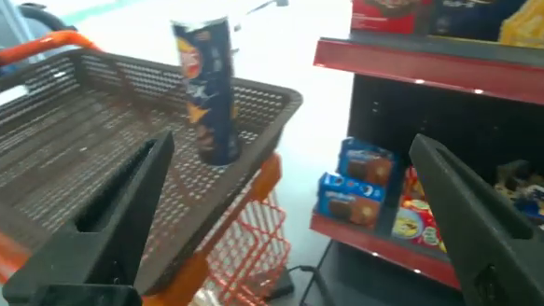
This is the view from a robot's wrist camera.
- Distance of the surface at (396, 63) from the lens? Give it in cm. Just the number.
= 43.8
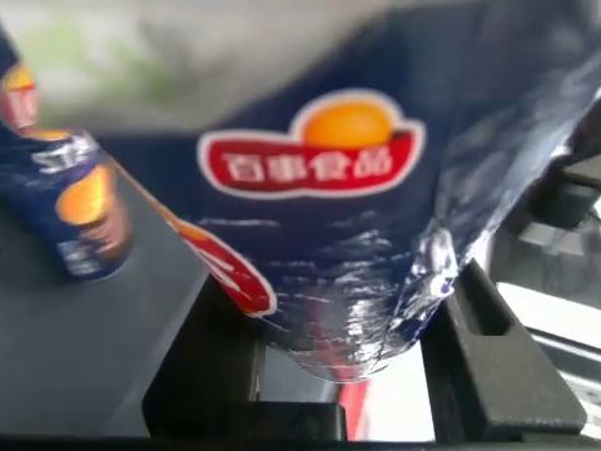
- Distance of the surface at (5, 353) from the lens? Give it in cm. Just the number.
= 29.6
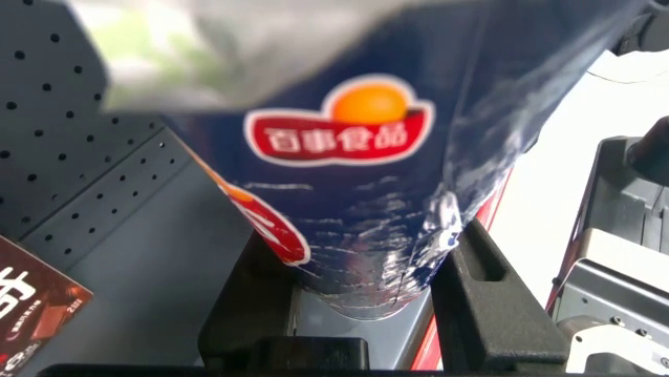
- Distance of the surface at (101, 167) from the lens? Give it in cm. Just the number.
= 30.3
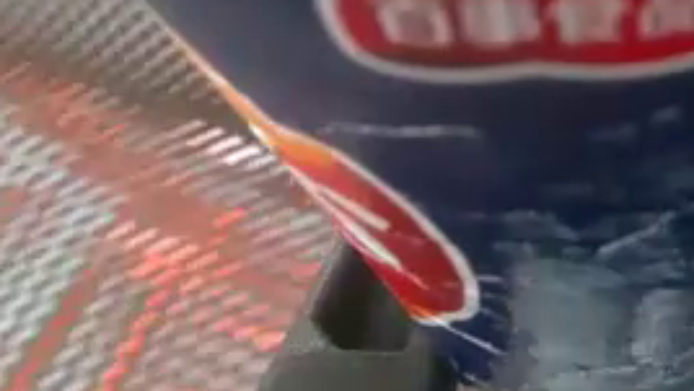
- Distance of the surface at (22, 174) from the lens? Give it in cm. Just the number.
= 42.0
